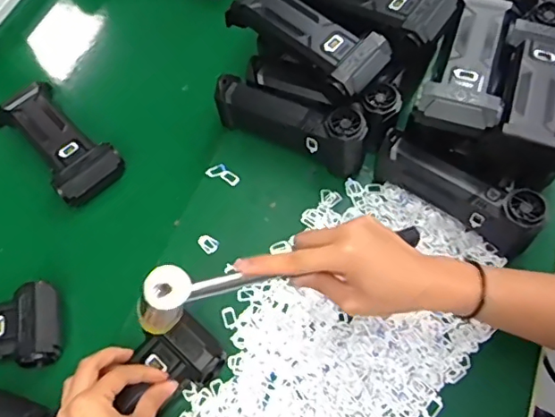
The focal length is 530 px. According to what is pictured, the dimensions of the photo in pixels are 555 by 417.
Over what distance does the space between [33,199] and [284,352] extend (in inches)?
18.56

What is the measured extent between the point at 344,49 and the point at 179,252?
0.816 feet

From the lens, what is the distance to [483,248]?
0.50m

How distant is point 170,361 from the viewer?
0.44 meters

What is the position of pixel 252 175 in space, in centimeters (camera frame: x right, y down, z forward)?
(-2.6, -3.4, 55.7)

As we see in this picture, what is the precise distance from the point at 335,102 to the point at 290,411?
285 millimetres

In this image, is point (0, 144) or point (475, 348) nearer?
point (475, 348)

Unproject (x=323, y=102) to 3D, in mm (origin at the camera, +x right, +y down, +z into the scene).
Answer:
(45, -103, 519)

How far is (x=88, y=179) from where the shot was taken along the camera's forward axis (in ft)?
1.78

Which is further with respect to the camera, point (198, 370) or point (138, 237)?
point (138, 237)

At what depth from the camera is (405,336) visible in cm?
46.6

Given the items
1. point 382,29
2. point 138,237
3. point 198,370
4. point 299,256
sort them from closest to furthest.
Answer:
point 299,256 → point 198,370 → point 382,29 → point 138,237

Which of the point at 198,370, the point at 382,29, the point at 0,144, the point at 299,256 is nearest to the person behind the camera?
the point at 299,256

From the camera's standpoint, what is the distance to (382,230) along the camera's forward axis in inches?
15.81

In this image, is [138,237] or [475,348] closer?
[475,348]

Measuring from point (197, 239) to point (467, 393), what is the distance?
11.00 inches

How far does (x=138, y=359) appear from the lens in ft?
1.44

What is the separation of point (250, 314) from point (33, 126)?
311mm

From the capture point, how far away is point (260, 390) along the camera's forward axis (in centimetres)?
45.2

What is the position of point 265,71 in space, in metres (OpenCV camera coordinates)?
(-0.012, -0.142, 0.552)

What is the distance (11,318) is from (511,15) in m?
0.54

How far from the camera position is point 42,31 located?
1429 millimetres

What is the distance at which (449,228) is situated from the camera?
511mm
